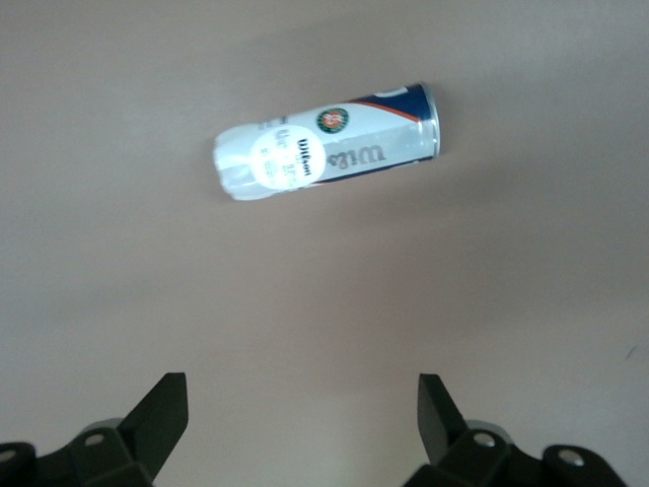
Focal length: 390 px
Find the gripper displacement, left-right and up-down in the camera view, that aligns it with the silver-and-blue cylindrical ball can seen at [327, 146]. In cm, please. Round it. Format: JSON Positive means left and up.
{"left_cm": -1, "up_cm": 14}
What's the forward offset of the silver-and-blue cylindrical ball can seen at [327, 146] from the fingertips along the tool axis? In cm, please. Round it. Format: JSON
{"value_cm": 21}
